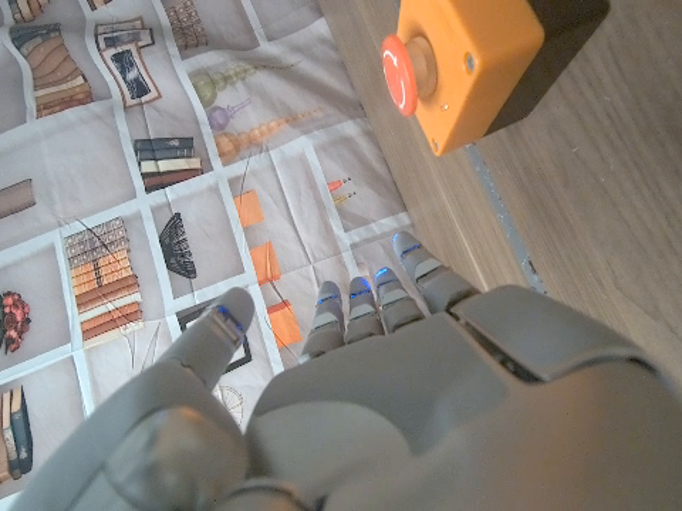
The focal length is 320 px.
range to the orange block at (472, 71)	5.6 in
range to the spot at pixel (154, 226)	21.9 in
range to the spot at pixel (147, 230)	21.8 in
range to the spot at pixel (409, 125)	15.7 in
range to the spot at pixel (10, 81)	25.6 in
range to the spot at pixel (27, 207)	22.8 in
